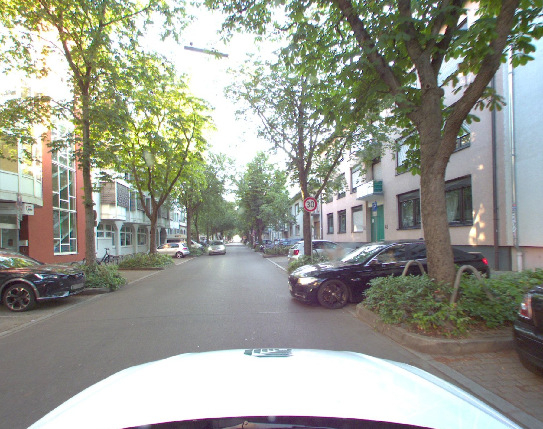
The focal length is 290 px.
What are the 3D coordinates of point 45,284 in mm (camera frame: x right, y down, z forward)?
(-5576, 1722, 6984)

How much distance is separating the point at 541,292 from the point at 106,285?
10.4 m

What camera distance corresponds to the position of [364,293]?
222 inches

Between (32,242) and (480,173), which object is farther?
(32,242)

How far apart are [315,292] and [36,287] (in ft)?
21.9

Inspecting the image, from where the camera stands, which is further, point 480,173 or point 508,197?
point 480,173

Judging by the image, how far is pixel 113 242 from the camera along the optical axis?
26.0 meters

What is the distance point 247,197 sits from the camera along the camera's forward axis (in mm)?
38157

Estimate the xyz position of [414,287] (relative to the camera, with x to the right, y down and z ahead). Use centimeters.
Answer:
(267, 136, 548)

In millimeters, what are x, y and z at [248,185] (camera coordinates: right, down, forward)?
(-2865, -3503, 37459)

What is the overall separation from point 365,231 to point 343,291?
49.0 feet

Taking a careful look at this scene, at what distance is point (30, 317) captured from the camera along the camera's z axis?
624 centimetres

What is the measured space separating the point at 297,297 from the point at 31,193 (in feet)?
46.5

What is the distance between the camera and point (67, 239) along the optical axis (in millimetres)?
21273

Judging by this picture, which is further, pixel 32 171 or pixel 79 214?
pixel 79 214

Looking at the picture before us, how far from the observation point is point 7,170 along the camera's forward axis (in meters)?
15.4

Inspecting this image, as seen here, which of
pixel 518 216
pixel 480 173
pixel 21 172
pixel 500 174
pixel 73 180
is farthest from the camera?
pixel 73 180

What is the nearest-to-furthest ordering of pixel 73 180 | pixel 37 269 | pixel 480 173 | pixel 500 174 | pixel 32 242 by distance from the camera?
pixel 37 269 → pixel 500 174 → pixel 480 173 → pixel 32 242 → pixel 73 180

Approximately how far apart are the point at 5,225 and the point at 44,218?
7.78 feet

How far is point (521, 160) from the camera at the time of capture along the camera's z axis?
9.58 metres

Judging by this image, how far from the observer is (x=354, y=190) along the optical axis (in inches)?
920

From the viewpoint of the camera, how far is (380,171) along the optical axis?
65.2 feet

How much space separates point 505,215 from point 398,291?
26.6ft
